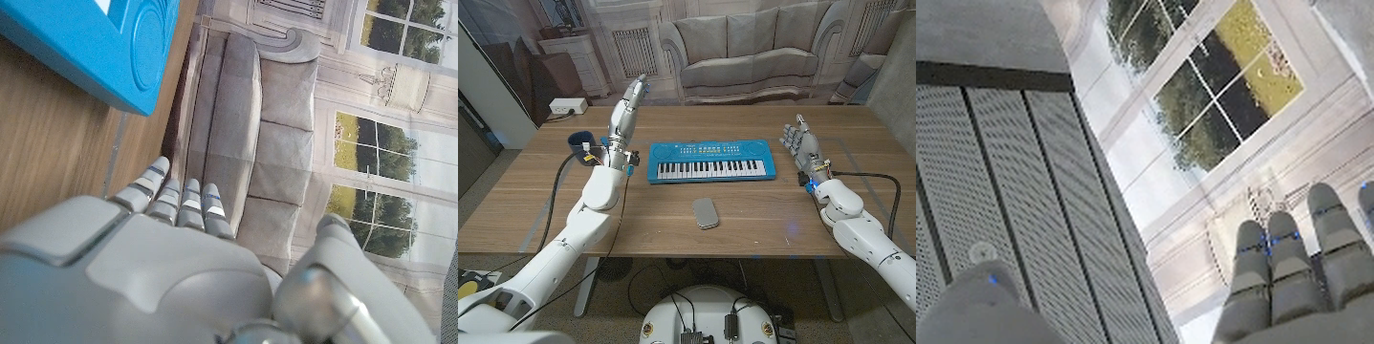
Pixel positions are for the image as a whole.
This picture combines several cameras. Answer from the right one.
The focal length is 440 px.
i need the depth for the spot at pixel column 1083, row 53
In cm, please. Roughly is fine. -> 94 cm
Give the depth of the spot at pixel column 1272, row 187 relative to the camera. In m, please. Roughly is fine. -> 0.65 m
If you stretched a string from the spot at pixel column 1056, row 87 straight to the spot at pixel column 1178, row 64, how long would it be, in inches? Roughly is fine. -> 49 in
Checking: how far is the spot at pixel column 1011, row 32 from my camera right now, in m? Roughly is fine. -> 1.58 m
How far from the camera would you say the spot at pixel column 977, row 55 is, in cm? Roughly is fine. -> 163 cm
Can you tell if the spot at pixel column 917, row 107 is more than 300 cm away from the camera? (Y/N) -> N
